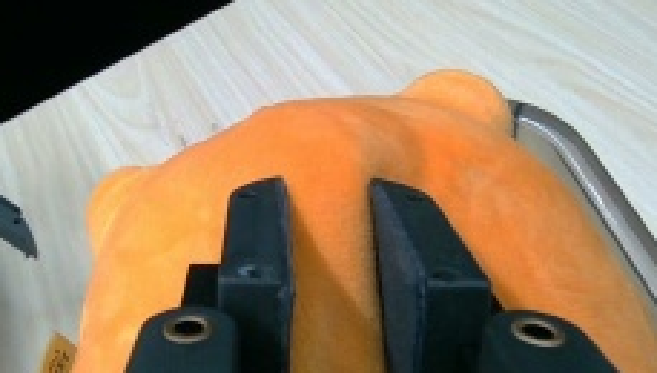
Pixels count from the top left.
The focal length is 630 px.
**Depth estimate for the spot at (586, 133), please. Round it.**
~38 cm.

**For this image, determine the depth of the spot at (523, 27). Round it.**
~44 cm.

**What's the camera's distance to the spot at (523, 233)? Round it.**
~10 cm.

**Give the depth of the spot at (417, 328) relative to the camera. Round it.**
~7 cm.

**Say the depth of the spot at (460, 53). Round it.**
~43 cm.

